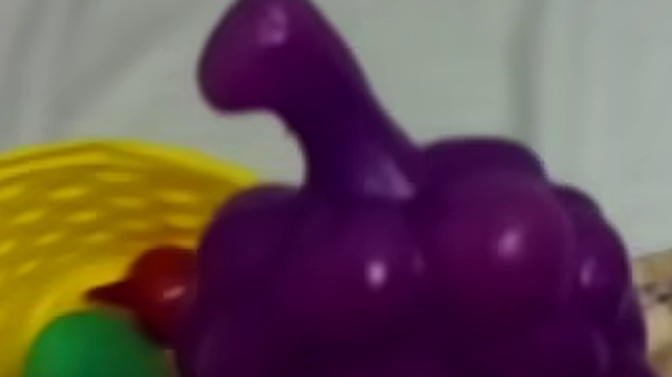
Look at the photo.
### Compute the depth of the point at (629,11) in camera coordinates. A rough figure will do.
51 centimeters.

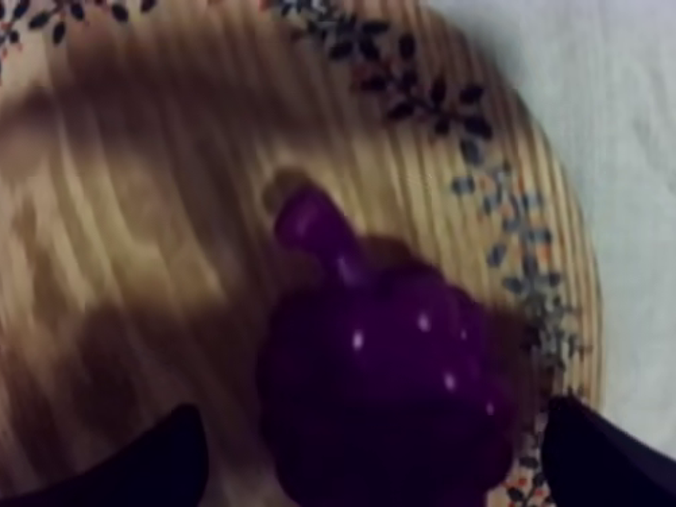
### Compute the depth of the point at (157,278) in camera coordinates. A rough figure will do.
17 centimeters.

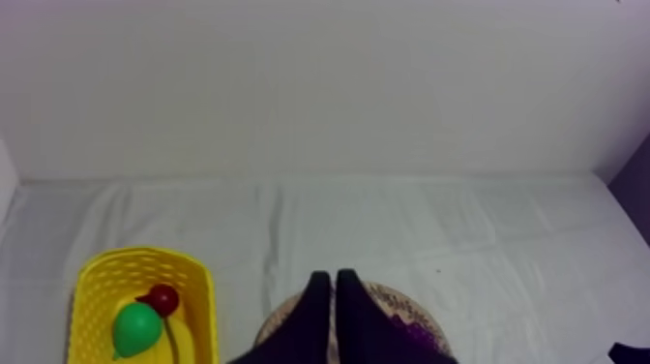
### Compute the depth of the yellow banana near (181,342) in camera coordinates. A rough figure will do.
49 centimeters.

